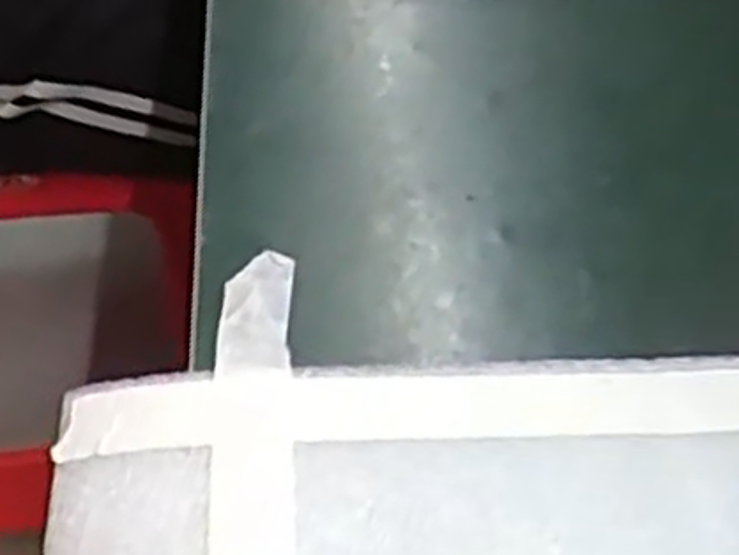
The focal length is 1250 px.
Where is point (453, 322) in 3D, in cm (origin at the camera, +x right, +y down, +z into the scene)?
(2.3, 1.2, 34.7)

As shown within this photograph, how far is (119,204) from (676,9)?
481 millimetres

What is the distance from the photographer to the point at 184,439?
306 mm

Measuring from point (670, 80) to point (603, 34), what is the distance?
0.035 meters

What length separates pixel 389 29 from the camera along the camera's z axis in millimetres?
445

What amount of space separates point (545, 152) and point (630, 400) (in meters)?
0.108

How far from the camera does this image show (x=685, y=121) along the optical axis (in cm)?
41.4

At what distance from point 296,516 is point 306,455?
0.017 meters

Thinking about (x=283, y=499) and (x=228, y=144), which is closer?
(x=283, y=499)

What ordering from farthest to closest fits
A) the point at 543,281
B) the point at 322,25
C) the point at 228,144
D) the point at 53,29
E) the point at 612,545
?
1. the point at 53,29
2. the point at 322,25
3. the point at 228,144
4. the point at 543,281
5. the point at 612,545

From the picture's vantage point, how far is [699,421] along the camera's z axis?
320mm

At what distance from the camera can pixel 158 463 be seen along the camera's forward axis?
0.301 metres

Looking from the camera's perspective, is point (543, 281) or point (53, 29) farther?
point (53, 29)

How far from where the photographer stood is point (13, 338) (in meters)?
1.459

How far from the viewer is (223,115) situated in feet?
1.338

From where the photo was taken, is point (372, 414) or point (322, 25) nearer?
point (372, 414)

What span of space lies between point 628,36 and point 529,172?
0.090m

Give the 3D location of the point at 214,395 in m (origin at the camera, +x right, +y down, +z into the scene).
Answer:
(-0.039, 0.030, 0.315)

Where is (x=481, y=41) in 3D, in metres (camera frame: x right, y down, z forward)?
(0.040, -0.084, 0.447)

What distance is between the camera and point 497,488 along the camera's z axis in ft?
0.984

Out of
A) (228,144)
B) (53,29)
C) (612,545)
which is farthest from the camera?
(53,29)

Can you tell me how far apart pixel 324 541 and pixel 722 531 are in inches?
3.63

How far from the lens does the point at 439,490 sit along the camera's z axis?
0.980 feet
